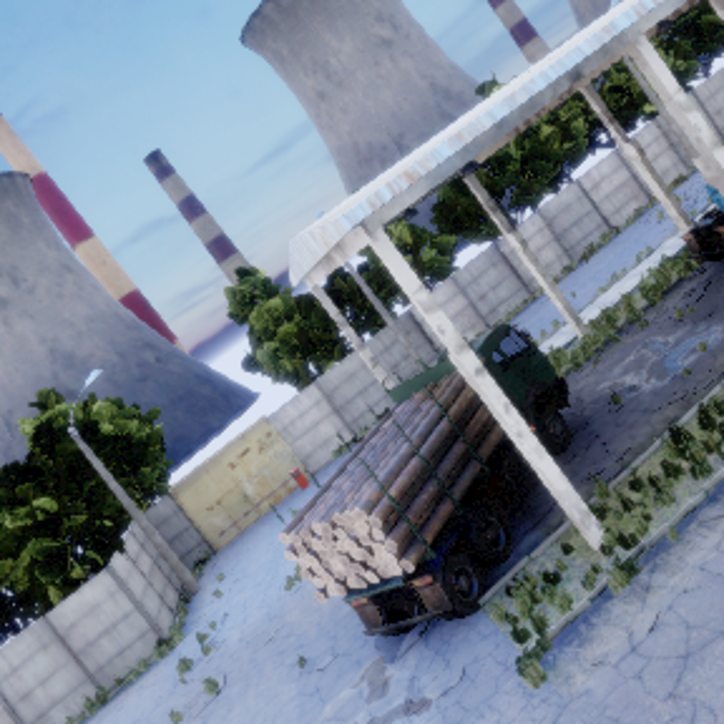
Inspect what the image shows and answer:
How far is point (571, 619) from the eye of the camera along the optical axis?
14.8m

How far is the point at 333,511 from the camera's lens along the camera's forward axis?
57.1ft

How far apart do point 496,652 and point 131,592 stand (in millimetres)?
20338

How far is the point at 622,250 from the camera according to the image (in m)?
38.8

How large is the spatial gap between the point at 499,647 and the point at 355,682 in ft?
14.2

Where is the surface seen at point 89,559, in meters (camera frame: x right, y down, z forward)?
(-11.02, 7.80, 34.73)

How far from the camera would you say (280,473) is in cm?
4142

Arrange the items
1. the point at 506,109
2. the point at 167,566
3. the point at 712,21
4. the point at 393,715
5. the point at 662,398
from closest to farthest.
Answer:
1. the point at 506,109
2. the point at 393,715
3. the point at 662,398
4. the point at 167,566
5. the point at 712,21

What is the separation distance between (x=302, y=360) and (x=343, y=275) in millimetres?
7266

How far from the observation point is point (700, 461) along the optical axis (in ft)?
51.5

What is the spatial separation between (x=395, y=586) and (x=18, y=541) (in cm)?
2293

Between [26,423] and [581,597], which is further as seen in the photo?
[26,423]

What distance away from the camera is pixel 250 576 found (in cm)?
3284

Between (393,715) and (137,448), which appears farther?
(137,448)

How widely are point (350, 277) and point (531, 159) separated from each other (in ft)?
41.0

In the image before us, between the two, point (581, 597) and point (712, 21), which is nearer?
point (581, 597)

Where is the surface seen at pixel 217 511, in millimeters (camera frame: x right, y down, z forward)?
(-6957, 7053, 41043)

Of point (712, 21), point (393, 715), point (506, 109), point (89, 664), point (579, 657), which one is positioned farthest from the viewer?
point (712, 21)

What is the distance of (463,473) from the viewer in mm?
18570

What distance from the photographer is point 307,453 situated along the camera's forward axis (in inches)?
1637

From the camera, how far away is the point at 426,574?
17075 millimetres

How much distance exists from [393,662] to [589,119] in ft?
127

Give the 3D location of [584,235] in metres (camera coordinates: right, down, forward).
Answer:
(12.43, -7.21, 43.50)
